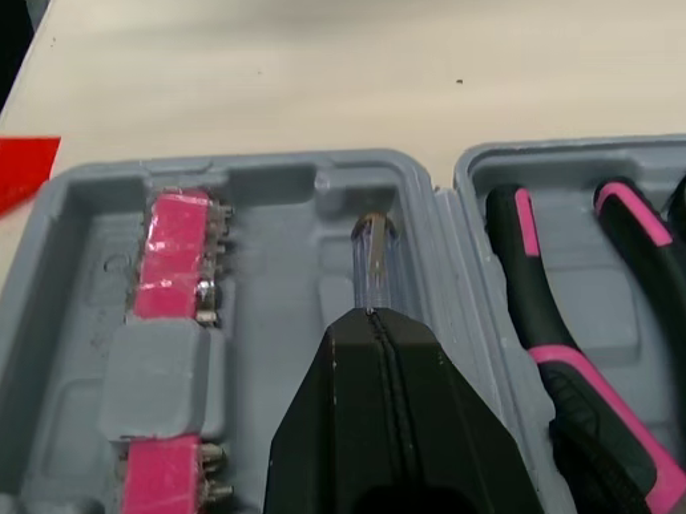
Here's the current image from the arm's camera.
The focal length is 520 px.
From this vantage point, how far off is the surface at x=25, y=69, in millimetres?

245 millimetres.

For the surface at x=36, y=291 and the surface at x=488, y=219, whose distance to the camera is larger?

The surface at x=488, y=219.

Please report the distance between the lens and the surface at x=158, y=330. Report lengths in millimetres.

130 millimetres.

Which is at a greater distance from the camera, the surface at x=390, y=194 or the surface at x=49, y=72?

The surface at x=49, y=72.

What's the distance between the surface at x=36, y=291 and the surface at x=488, y=219, in millimetres?

130 millimetres.

